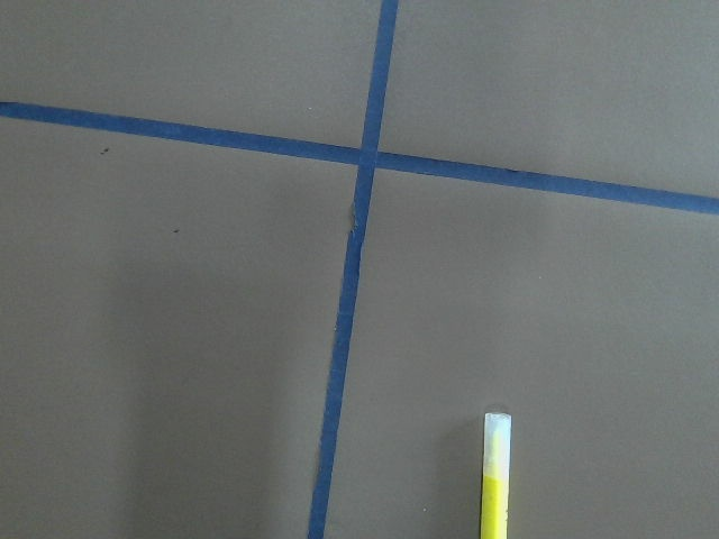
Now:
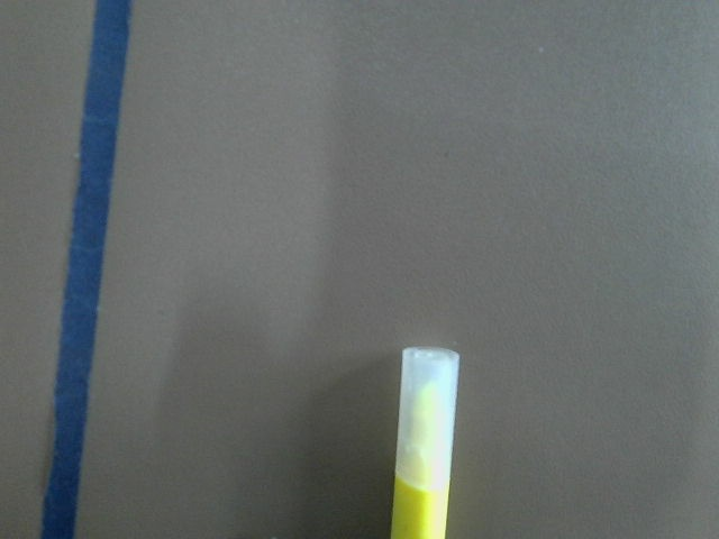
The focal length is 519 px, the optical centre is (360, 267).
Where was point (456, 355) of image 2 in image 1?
[509, 416]
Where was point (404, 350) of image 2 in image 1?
[485, 414]
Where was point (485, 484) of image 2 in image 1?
[524, 479]
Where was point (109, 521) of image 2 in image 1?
[342, 501]
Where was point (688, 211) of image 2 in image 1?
[612, 346]
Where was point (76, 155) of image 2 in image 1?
[332, 326]
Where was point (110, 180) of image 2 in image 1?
[347, 337]
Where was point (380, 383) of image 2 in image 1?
[472, 430]
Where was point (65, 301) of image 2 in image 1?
[325, 394]
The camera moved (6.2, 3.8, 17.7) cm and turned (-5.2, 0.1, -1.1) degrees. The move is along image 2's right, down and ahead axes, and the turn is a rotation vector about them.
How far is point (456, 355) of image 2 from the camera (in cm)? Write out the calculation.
Match in image 1: (509, 416)
Lens distortion: small
Corrected for the turn = (509, 416) rotated by (5.2, -0.1, 1.1) degrees = (502, 369)
Shift in x = 502 − 456 = 46 px
Pixels from centre = 502 − 360 = 142 px
Depth = (focal length × move right − pixels from centre × move ahead) / shift = (519 × 6.2 − 142 × 17.7) / 46 = (3217.8 − 2513.4) / 46 = 704.4 / 46 = 15.3 cm
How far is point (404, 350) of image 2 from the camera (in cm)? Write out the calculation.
Match in image 1: (485, 414)
Lens distortion: small
Corrected for the turn = (485, 414) rotated by (5.2, -0.1, 1.1) degrees = (479, 367)
Shift in x = 479 − 404 = 75 px
Pixels from centre = 479 − 360 = 119 px
Depth = (focal length × move right − pixels from centre × move ahead) / shift = (519 × 6.2 − 119 × 17.7) / 75 = (3217.8 − 2106.3) / 75 = 1111.5 / 75 = 14.8 cm
